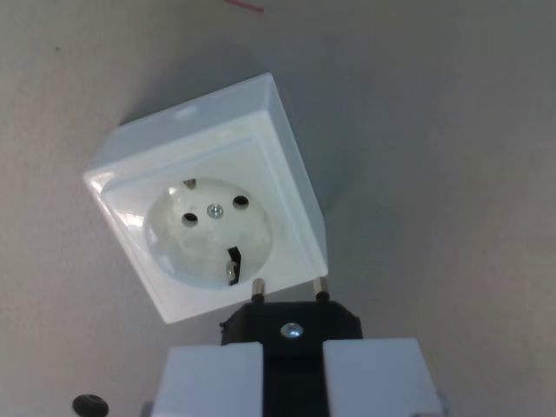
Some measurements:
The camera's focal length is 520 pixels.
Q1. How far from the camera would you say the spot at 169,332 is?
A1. 24.1 centimeters

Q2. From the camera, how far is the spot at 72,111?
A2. 19.4 centimeters

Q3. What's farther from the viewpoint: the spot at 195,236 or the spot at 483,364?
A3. the spot at 483,364

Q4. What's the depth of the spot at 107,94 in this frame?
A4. 19.1 centimeters

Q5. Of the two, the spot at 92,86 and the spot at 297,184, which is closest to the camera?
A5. the spot at 297,184

